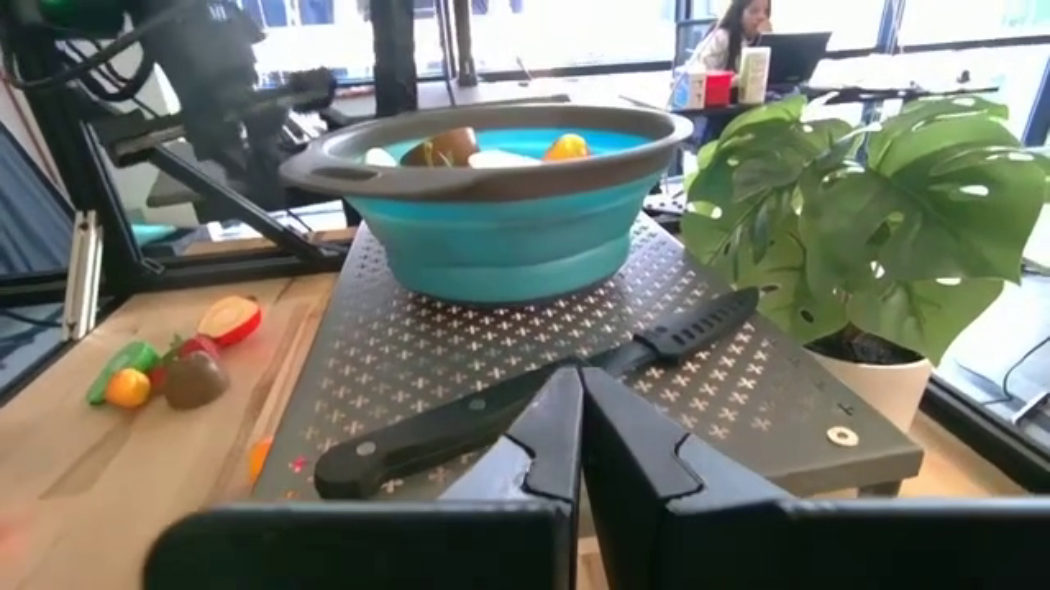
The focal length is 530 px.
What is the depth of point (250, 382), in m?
0.469
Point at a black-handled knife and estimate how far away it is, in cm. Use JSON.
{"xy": [450, 431], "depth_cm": 17.6}
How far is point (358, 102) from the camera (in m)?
1.124
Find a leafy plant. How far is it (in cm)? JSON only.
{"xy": [870, 220], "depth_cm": 23.8}
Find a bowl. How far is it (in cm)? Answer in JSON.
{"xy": [501, 236], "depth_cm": 23.1}
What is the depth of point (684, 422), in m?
0.191
